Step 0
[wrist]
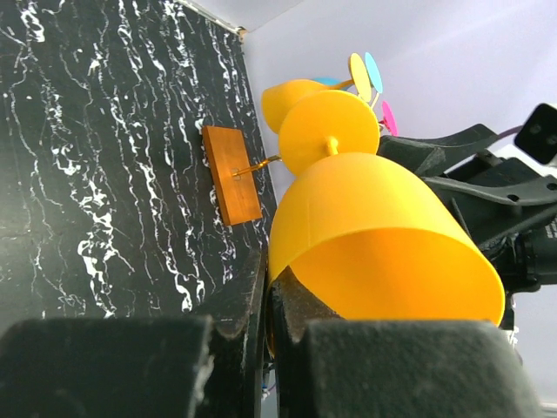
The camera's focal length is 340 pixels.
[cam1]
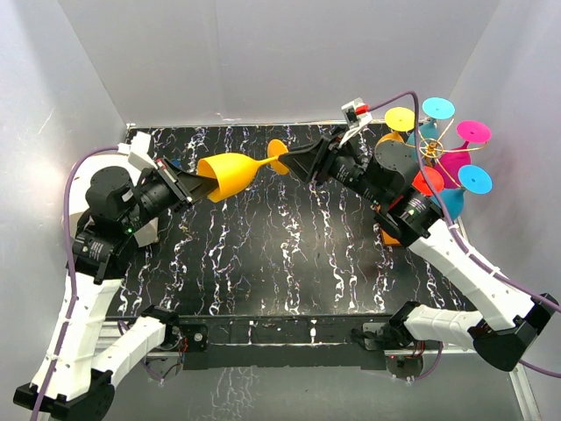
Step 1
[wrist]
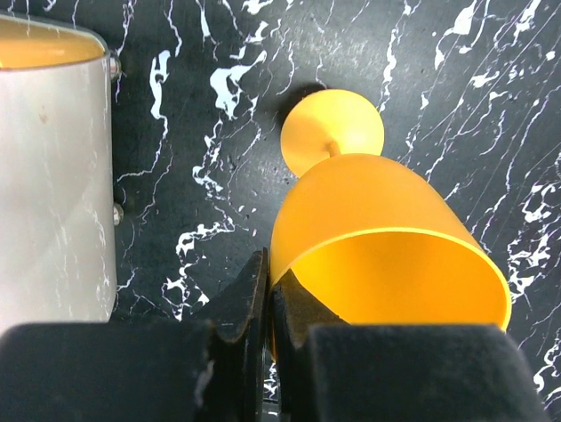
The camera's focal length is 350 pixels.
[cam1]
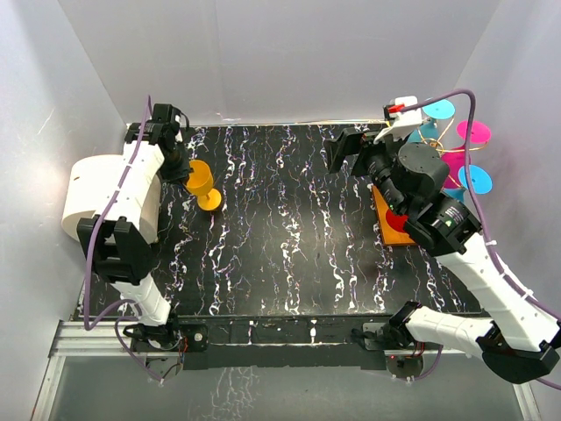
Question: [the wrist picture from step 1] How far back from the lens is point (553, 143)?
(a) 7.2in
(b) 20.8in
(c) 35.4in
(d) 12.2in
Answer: (d)

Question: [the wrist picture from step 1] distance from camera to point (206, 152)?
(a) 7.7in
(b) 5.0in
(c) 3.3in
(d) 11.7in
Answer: (d)

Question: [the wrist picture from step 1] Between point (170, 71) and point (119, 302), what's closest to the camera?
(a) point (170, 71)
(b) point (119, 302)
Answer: (a)

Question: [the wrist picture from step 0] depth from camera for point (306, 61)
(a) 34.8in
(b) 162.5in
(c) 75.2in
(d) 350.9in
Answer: (a)

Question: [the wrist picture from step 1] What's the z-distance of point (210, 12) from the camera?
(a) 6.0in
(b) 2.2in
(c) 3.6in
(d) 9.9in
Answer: (d)

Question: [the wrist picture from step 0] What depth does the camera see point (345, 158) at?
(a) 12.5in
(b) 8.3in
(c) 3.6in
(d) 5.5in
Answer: (d)

